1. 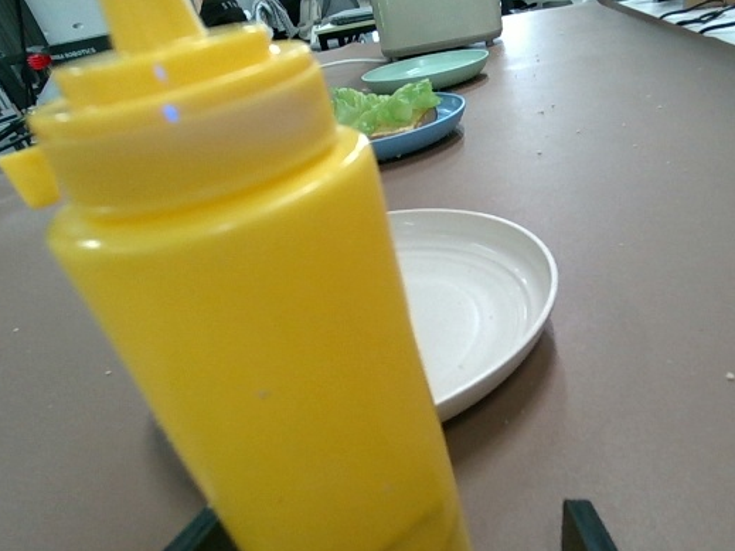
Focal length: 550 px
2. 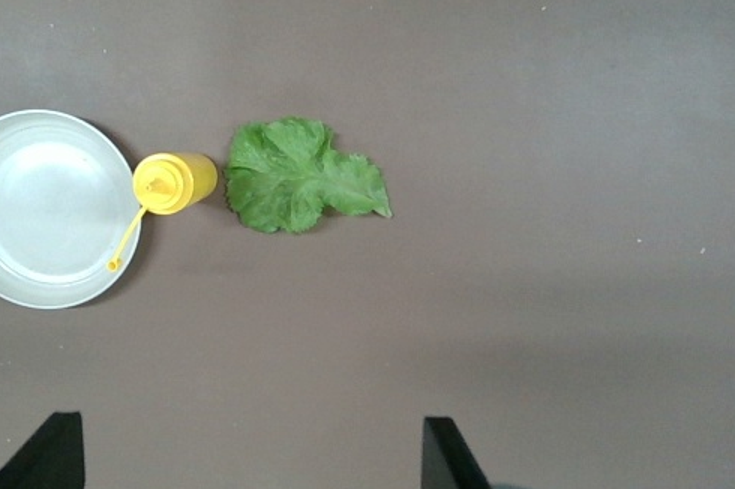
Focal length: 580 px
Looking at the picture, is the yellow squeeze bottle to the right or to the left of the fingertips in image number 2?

left

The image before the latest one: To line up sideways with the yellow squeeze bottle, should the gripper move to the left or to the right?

left

